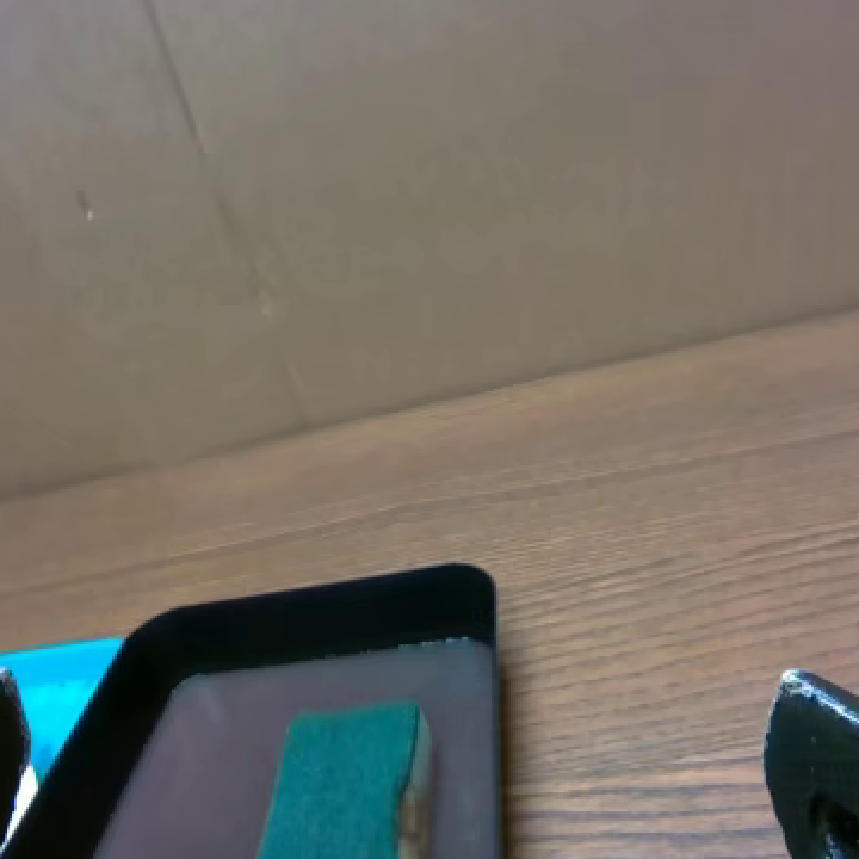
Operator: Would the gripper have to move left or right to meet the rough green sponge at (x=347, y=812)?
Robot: left
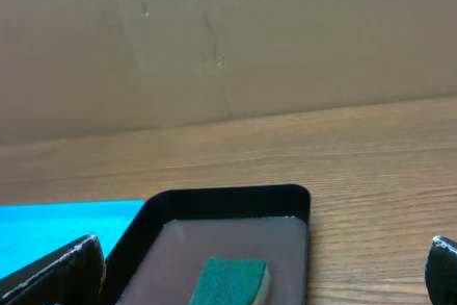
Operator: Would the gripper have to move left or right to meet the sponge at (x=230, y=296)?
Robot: left
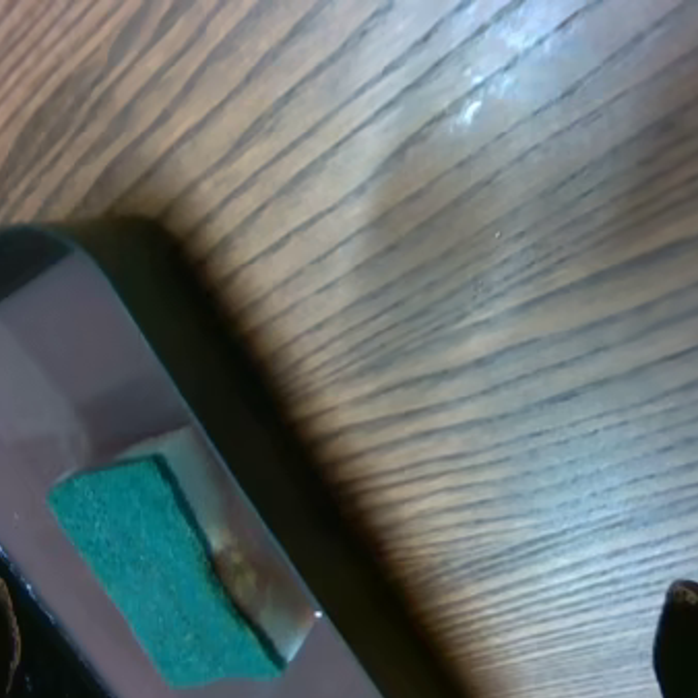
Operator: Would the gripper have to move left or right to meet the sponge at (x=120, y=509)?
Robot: left
